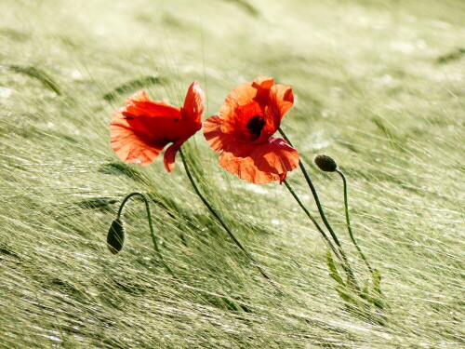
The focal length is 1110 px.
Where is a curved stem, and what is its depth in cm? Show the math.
Position in the image: (220, 219)
Endpoints: (179, 150), (278, 289)
Apparent span = √((278 - 179)² + (289 - 150)²) = 171 px
Physical span ≈ 12.9 cm
Depth = focal length · physical span / apparent span = 1110 · 12.9 / 171 = 83.7 cm
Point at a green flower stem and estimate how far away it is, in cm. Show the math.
Position in the image: (323, 215)
Endpoints: (280, 127), (356, 286)
Apparent span = √((356 - 280)² + (286 - 127)²) = 176 px
Physical span ≈ 13.5 cm
Depth = focal length · physical span / apparent span = 1110 · 13.5 / 176 = 85.1 cm
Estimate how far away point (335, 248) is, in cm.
86.7
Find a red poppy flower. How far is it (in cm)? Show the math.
Position in the image: (253, 132)
Endpoints: (254, 80), (254, 182)
Apparent span = 182 - 80 = 102 px
Physical span ≈ 7.5 cm
Depth = focal length · physical span / apparent span = 1110 · 7.5 / 102 = 81.6 cm
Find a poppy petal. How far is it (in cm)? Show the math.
Position in the image: (261, 161)
Endpoints: (219, 164), (298, 157)
Apparent span = √((298 - 219)² + (164 - 157)²) = 79 px
Physical span ≈ 5.7 cm
Depth = focal length · physical span / apparent span = 1110 · 5.7 / 79 = 80.1 cm
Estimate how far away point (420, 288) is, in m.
0.85
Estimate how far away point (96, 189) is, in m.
0.93
